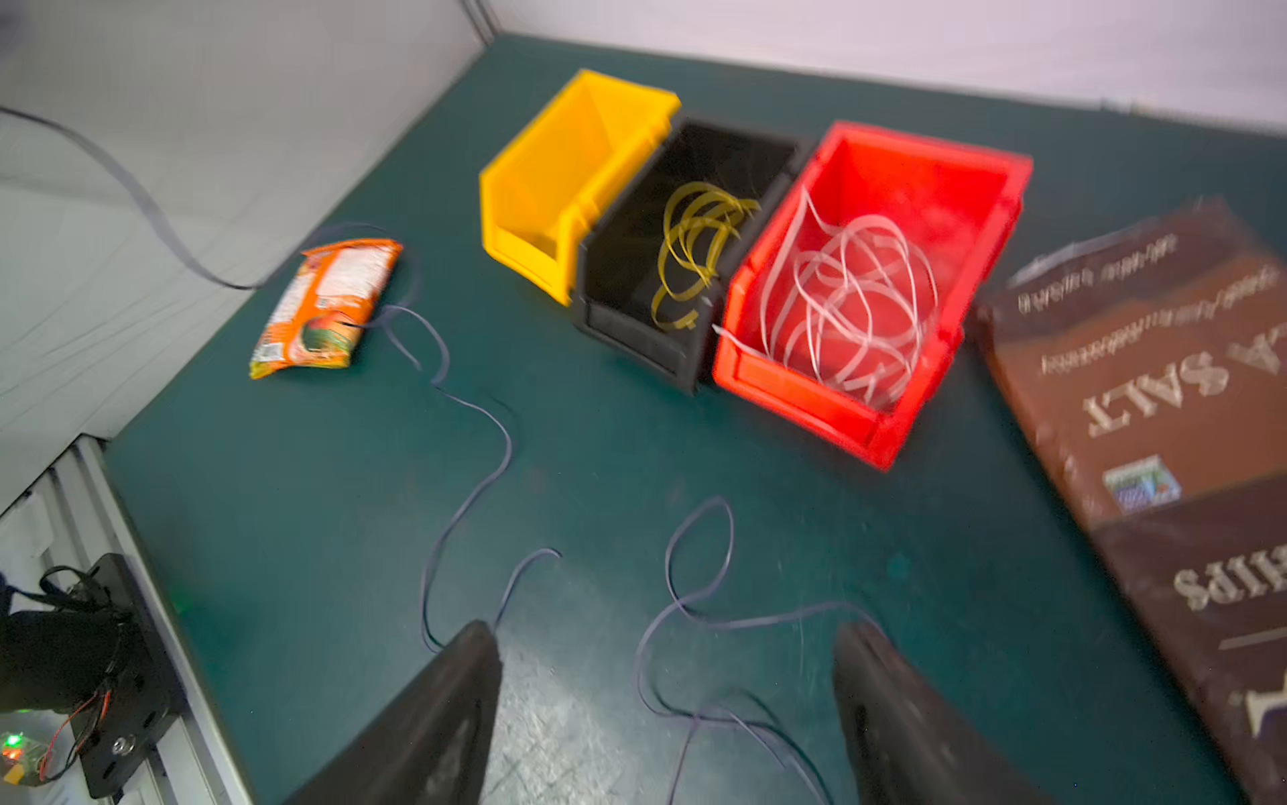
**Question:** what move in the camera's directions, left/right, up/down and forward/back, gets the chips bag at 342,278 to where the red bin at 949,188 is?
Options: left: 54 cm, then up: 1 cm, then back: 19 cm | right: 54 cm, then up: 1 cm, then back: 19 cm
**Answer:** right: 54 cm, then up: 1 cm, then back: 19 cm

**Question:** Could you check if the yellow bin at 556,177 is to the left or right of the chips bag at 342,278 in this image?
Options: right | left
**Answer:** right

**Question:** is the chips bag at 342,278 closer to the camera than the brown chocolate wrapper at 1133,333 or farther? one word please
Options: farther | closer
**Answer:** farther

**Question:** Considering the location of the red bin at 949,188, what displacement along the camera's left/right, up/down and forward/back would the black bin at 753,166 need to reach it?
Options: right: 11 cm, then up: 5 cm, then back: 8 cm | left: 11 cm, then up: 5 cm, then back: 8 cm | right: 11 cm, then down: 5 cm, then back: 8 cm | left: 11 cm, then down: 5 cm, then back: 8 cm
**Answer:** right: 11 cm, then down: 5 cm, then back: 8 cm

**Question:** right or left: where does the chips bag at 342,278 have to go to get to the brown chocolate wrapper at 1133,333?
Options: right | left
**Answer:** right

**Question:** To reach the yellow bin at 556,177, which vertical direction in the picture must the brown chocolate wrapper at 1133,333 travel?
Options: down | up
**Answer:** up

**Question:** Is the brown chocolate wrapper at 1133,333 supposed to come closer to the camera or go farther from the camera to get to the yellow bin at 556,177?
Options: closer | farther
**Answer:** farther

